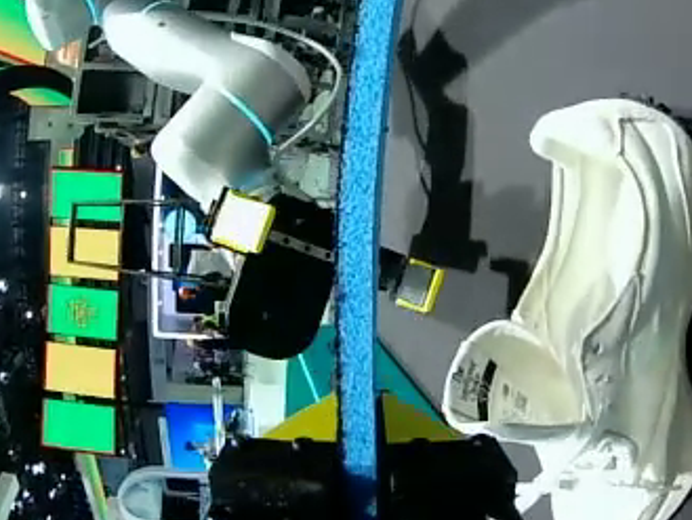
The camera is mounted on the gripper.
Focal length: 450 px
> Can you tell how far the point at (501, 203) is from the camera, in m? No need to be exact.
0.42 meters
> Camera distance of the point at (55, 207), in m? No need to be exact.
5.64 meters
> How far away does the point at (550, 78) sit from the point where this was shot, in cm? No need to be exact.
34 centimeters
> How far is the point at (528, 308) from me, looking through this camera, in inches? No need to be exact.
9 inches
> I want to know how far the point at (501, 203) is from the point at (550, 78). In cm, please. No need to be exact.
13 centimeters
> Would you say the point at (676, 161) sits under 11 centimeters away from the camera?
No
